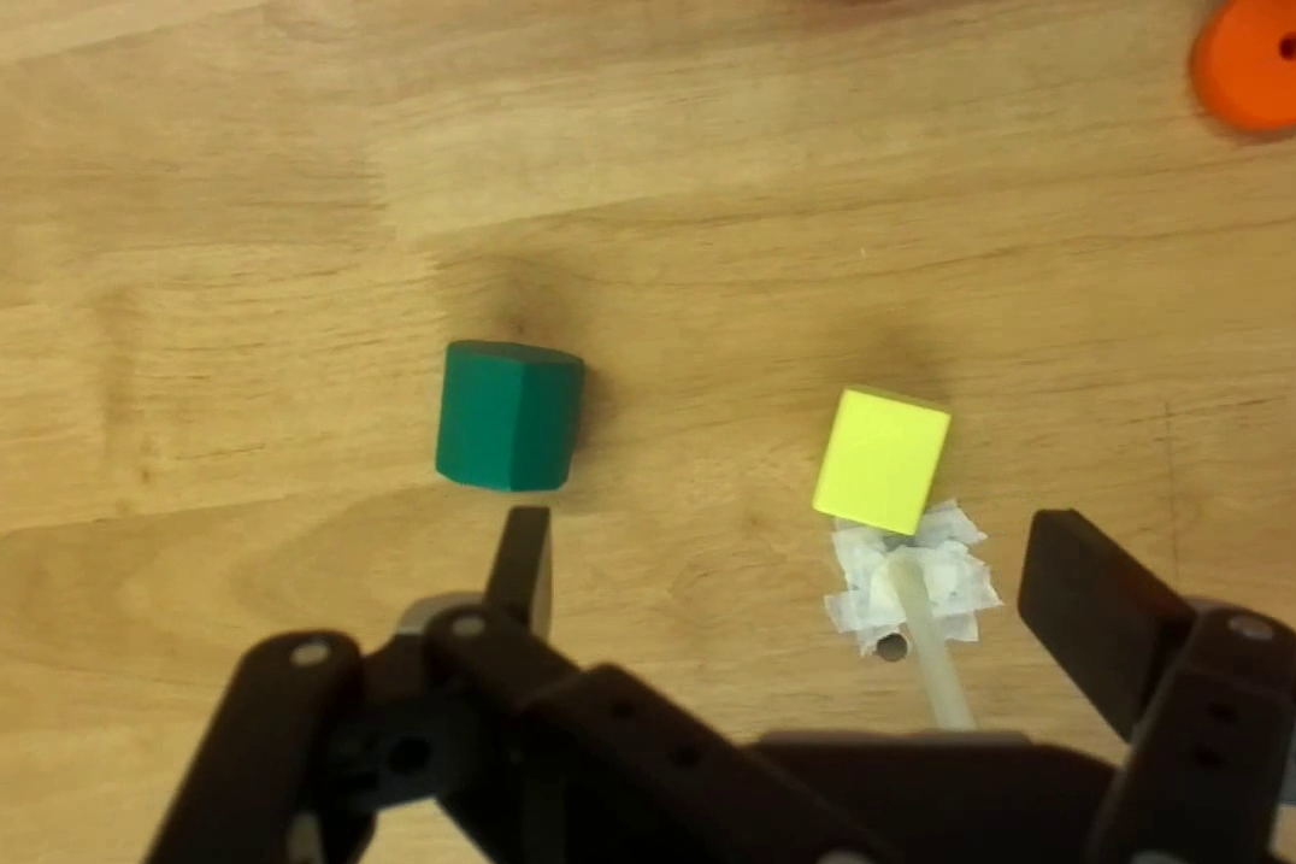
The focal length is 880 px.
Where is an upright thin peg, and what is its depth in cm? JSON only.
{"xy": [932, 658], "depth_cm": 21.6}
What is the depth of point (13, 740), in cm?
33.1
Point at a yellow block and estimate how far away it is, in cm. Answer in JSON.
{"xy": [883, 460], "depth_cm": 23.2}
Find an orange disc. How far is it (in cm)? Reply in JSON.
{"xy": [1282, 62], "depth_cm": 22.0}
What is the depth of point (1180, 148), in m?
0.24
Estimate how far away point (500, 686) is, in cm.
10.2
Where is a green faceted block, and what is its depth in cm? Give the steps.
Location: (511, 417)
Edge pixels: (440, 411), (581, 424)
Size in the image = √((581 - 440)² + (424 - 411)²) = 142 px
Physical size ≈ 4.0 cm
Distance = focal length × physical size / size in the image = 880 × 4.0 / 142 = 24.8 cm
